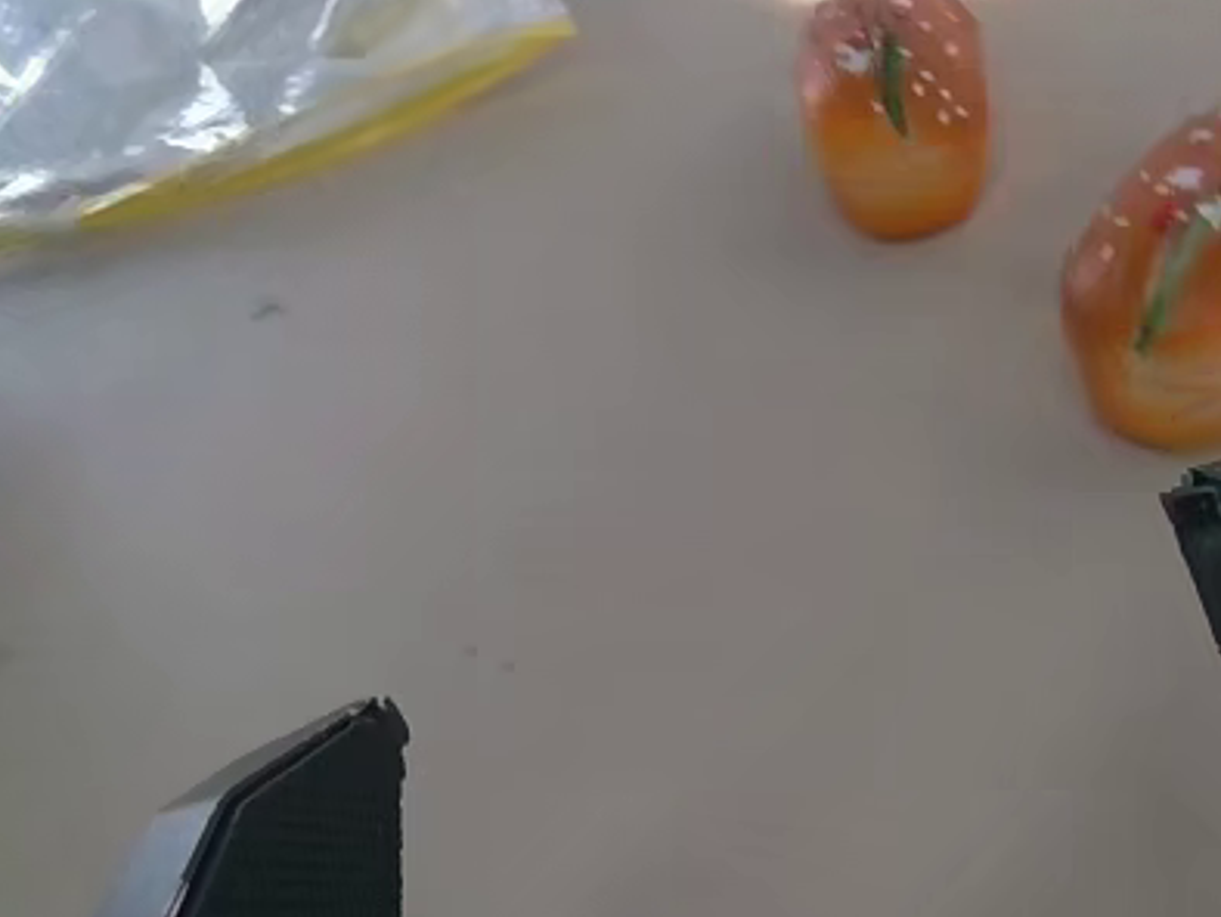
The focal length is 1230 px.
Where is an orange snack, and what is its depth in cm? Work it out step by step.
Position in the image: (894, 54)
Endpoints: (805, 115), (987, 97)
Size in pixels = sqrt((987 - 805)**2 + (115 - 97)**2) = 183 px
Physical size ~ 4.1 cm
Depth = focal length * physical size / size in pixels = 1230 * 4.1 / 183 = 27.6 cm
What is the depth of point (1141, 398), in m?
0.214
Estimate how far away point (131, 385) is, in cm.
32.4
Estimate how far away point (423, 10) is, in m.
0.419
